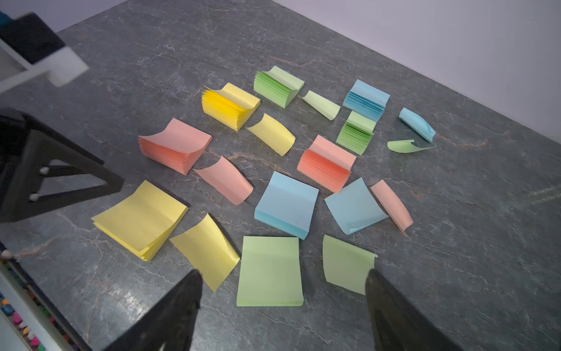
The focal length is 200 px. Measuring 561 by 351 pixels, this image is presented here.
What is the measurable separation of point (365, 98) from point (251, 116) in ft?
0.750

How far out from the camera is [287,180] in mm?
314

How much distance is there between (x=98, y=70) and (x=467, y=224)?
2.403 feet

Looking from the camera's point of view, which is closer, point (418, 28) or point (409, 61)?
point (418, 28)

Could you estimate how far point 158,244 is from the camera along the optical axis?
257 millimetres

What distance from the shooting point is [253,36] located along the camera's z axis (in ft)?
1.615

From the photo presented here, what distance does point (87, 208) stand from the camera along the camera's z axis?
28.1 cm

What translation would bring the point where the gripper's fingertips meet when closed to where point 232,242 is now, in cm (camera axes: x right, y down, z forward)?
(-7.0, 4.4, 18.4)

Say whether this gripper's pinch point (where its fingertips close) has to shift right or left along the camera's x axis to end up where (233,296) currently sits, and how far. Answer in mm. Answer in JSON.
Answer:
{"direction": "left", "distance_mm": 63}

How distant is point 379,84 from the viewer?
17.94 inches

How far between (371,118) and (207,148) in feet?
1.048

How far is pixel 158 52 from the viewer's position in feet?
1.430

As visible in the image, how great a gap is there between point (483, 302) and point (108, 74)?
733 mm

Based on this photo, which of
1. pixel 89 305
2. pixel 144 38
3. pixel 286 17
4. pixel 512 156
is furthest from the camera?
pixel 286 17

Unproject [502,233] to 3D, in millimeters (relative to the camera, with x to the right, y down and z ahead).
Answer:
(361, 97, 321)

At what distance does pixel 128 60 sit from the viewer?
0.418 meters

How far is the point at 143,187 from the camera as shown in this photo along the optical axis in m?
0.290

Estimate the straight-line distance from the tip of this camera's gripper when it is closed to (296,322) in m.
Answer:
0.196

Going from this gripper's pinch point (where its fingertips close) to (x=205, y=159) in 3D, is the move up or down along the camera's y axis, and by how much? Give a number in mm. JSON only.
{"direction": "up", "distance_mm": 69}

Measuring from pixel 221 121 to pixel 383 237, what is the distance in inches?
12.94

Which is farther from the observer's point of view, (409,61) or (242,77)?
(409,61)

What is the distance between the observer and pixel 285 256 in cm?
26.6

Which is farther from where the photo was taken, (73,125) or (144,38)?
(144,38)

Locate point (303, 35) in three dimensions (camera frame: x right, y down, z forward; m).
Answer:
(0.057, -0.329, 0.513)

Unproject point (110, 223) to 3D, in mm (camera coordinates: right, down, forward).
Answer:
(-203, 58, 231)

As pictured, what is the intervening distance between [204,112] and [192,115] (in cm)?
2.1

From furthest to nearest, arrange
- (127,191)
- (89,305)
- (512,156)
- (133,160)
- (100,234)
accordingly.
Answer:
(512,156) > (133,160) > (127,191) > (100,234) > (89,305)
